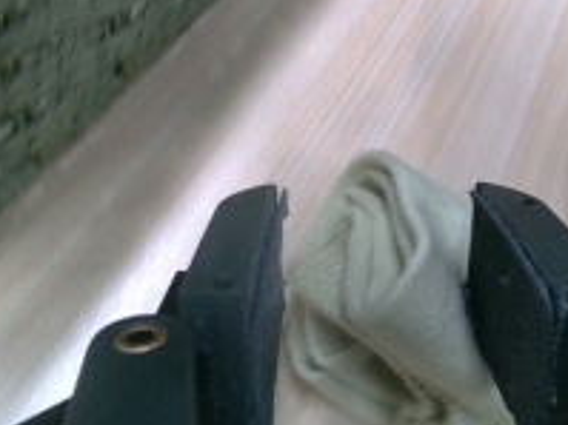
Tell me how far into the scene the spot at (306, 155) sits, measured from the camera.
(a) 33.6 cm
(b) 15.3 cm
b
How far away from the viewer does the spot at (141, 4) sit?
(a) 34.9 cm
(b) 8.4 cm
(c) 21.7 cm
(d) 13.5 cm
d
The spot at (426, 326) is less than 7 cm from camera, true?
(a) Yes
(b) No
b
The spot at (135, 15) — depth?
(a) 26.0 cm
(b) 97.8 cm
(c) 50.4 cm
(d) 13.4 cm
d
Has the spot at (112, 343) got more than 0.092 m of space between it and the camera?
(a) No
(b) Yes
a
